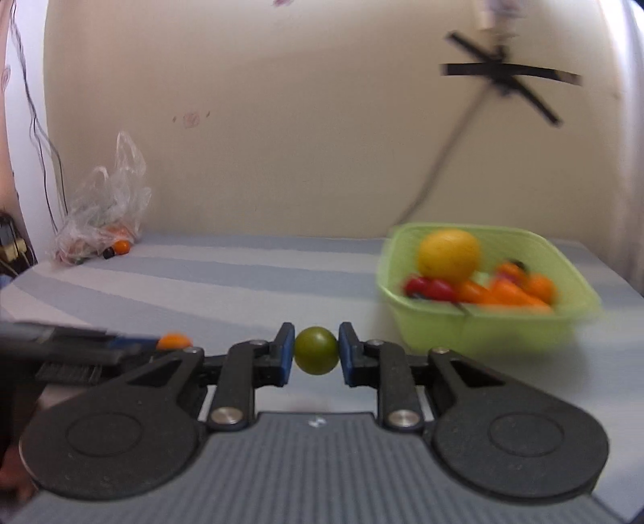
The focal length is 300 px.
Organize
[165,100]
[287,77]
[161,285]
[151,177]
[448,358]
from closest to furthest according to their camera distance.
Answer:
[448,358], [161,285], [287,77], [165,100], [151,177]

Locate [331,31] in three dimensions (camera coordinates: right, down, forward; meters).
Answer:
(0.023, -0.349, 0.353)

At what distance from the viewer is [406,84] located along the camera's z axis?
0.366 m

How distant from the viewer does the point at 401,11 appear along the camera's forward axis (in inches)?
12.30

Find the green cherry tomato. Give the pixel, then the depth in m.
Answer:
(316, 350), 0.131 m

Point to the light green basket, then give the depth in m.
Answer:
(475,339), 0.182 m

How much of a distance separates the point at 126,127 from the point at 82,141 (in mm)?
199

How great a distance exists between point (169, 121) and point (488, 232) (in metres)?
0.564

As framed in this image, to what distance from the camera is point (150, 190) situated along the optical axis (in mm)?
543

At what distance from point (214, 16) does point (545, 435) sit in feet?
2.024

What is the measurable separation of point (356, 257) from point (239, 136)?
0.285 meters

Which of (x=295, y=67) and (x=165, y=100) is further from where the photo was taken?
(x=165, y=100)

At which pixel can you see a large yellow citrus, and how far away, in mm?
(449, 255), 252 mm

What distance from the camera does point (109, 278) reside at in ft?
1.304

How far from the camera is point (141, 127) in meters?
0.500

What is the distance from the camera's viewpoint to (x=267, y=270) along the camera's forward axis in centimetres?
38.3

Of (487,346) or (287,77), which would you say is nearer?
(487,346)

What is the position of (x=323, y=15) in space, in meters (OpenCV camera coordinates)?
(0.011, -0.377, 0.343)

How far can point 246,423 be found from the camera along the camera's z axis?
5.6 cm

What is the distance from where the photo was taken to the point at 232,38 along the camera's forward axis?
0.386m

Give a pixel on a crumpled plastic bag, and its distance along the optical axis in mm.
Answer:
(103, 214), 494 mm
